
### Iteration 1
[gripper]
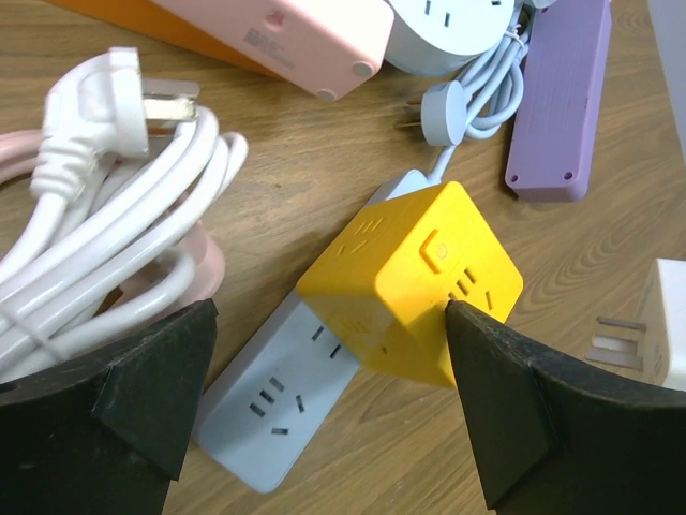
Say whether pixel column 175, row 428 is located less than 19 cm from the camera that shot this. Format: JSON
{"result": true}

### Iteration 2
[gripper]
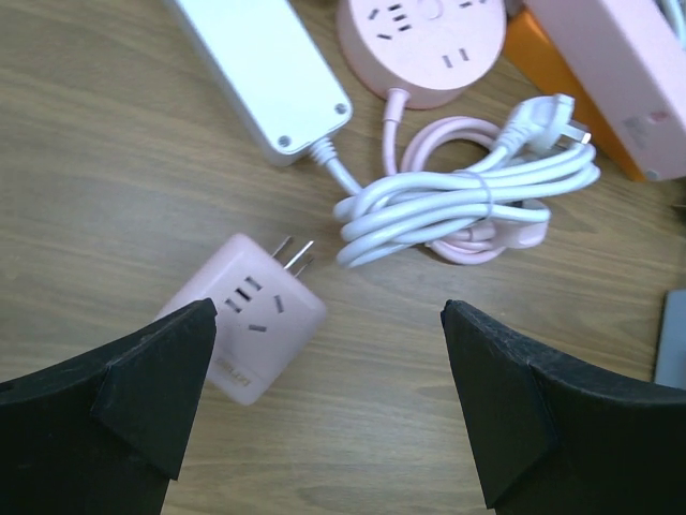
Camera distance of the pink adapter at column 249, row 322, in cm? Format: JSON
{"result_cm": 17.9}
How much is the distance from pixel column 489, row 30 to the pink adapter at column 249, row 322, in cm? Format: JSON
{"result_cm": 22.0}
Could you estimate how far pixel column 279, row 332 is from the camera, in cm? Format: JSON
{"result_cm": 18.2}
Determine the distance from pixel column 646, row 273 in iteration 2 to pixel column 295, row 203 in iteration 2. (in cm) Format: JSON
{"result_cm": 27.0}
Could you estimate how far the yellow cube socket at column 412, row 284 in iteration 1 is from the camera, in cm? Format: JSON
{"result_cm": 14.3}
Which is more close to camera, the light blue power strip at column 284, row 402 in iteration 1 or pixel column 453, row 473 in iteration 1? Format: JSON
{"result": "light blue power strip at column 284, row 402 in iteration 1"}
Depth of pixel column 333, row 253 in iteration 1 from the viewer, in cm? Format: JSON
{"result_cm": 18.0}
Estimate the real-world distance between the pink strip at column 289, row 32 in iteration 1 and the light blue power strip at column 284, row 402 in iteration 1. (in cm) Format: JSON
{"result_cm": 14.5}
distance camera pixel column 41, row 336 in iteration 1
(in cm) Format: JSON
{"result_cm": 10.2}
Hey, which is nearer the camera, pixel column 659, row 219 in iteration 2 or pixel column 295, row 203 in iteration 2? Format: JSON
{"result": "pixel column 295, row 203 in iteration 2"}
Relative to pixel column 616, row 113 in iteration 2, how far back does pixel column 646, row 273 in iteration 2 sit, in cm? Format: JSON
{"result_cm": 5.7}
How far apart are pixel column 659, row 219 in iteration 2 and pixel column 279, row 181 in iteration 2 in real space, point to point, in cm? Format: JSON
{"result_cm": 29.2}
